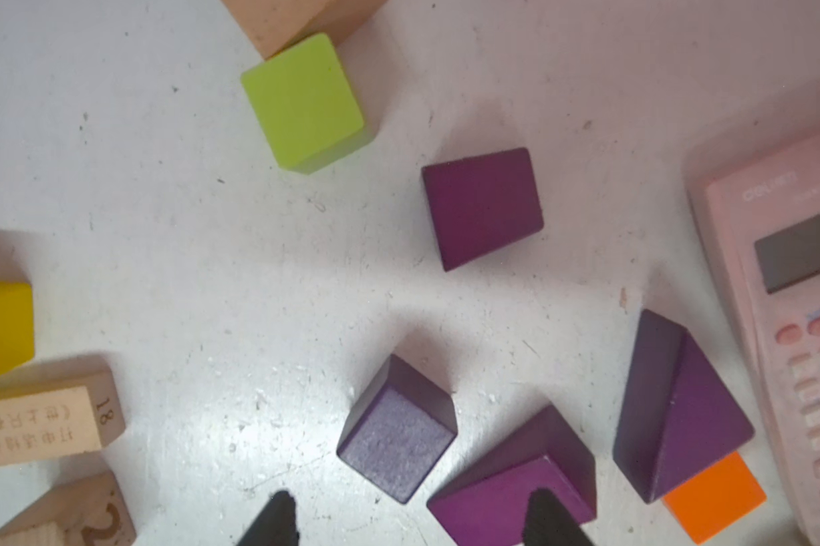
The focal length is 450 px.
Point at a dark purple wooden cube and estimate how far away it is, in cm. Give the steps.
Pixel: (401, 424)
Opposite edges: (359, 400), (438, 458)
Size in pixels = √((438 − 359)² + (458 − 400)²) = 98 px
Actual size ≈ 3.2 cm
Depth = focal length × actual size / size in pixels = 450 × 3.2 / 98 = 14.7 cm
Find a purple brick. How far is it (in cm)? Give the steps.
Pixel: (482, 190)
Opposite edges: (474, 157), (494, 249)
Size in pixels = √((494 − 474)² + (249 − 157)²) = 94 px
Actual size ≈ 2.8 cm
Depth = focal length × actual size / size in pixels = 450 × 2.8 / 94 = 13.4 cm
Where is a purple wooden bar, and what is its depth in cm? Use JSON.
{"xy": [682, 421], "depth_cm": 14.7}
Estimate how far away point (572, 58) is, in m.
0.16
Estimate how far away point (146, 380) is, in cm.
18.4
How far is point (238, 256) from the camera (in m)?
0.17
